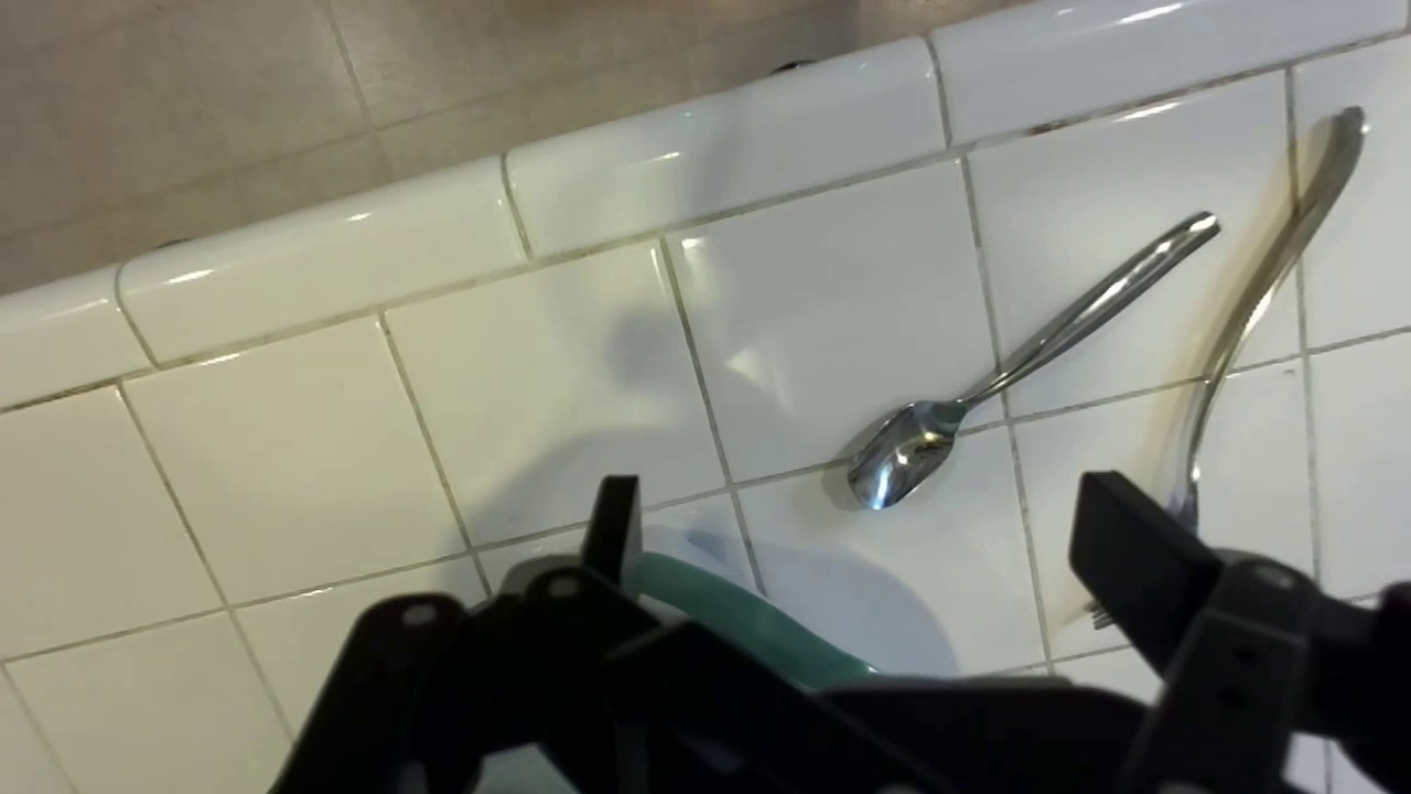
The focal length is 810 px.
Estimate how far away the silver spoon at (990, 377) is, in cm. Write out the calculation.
Real size ~ 14.3 cm
Edges: (853, 493), (1151, 243)
Apparent size = sqrt((1151 - 853)**2 + (493 - 243)**2) = 389 px
Distance = focal length * real size / apparent size = 810 * 14.3 / 389 = 29.8 cm
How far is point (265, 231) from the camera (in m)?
0.31
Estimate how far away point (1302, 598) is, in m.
0.11
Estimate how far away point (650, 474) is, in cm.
32.9
